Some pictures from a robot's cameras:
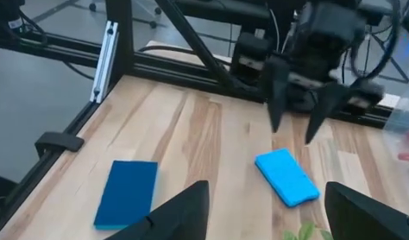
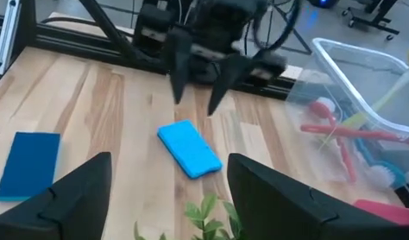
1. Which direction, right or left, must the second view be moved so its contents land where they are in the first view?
Right
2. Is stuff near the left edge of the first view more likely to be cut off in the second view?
Yes
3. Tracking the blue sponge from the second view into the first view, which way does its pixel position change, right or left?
Right
